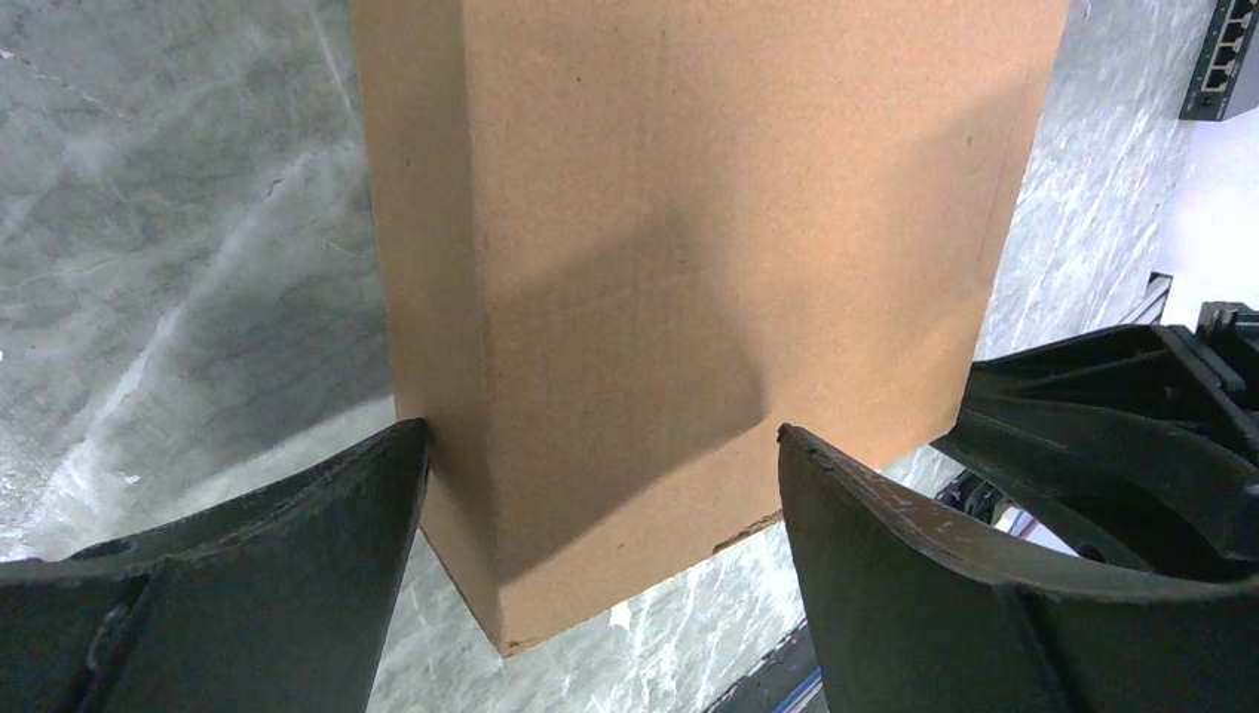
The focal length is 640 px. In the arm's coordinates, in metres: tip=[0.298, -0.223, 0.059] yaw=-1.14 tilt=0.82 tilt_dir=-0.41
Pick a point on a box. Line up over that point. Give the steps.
Box: pixel (697, 181)
Spot straight below the gripper: (601, 435)
Error right in the picture ≈ 0.011 m
Error up in the picture ≈ 0.058 m
Picture right, in the arm's axes = (cos(yaw), sin(yaw)) = (cos(-1.14), sin(-1.14)) = (0.418, -0.909)
Picture up, in the arm's axes = (-sin(yaw), cos(yaw)) = (0.909, 0.418)
Move = error right · picture right + error up · picture up = 0.011 · (0.418, -0.909) + 0.058 · (0.909, 0.418) = (0.057, 0.014) m
Target = tip + move = (0.298, -0.223) + (0.057, 0.014) = (0.355, -0.209) m
Distance to move = √(0.057² + 0.014²) = 0.059 m
Lined up before moving (within 0.02 m)? 0.059 ≥ 0.02, so no
